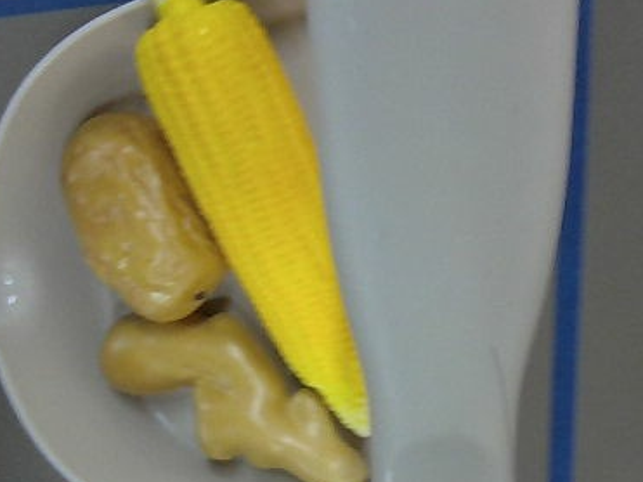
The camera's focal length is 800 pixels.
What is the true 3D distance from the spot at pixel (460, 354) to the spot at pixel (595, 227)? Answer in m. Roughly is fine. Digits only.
0.20

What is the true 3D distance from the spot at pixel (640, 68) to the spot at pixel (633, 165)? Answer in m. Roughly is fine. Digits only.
0.04

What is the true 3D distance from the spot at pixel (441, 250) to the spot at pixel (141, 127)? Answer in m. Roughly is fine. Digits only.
0.22

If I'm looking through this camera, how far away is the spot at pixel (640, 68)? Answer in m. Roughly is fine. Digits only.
0.29

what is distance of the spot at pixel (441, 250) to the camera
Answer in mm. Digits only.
123

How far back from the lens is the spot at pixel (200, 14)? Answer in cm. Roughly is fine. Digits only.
29

